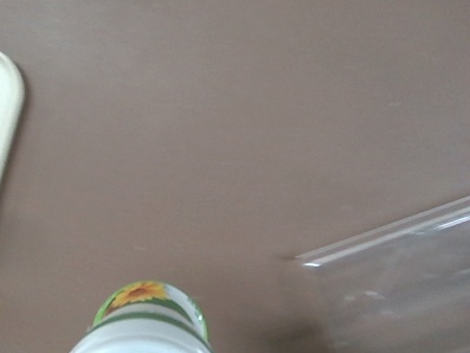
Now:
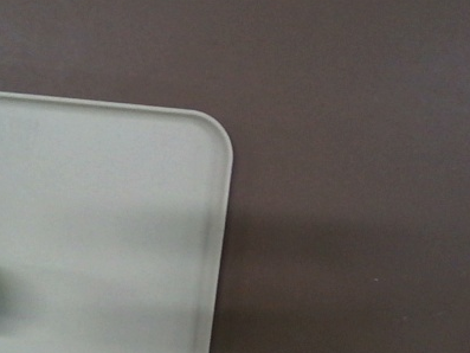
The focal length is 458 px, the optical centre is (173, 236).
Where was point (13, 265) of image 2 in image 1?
out of view
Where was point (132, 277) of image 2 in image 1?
out of view
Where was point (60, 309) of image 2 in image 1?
out of view
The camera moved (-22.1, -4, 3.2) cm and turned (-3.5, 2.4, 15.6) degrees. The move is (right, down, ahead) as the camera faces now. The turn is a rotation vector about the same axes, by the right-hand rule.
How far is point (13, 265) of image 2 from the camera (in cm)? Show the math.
In image 1: out of view, so can't triangulate
Depth by eye: about 36.3 cm
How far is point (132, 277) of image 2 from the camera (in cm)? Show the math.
In image 1: out of view, so can't triangulate
Depth by eye: about 37.1 cm
